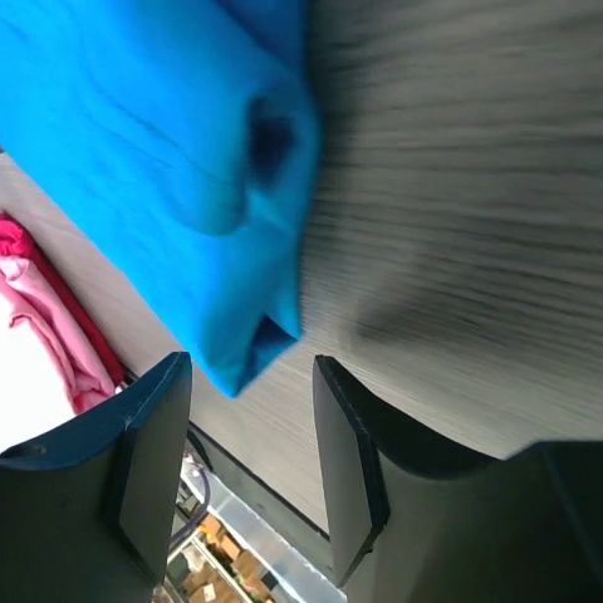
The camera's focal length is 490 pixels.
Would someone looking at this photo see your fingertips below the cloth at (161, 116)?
Yes.
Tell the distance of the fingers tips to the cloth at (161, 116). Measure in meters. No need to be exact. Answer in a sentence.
The straight-line distance between the gripper tips and the cloth at (161, 116) is 0.08 meters.
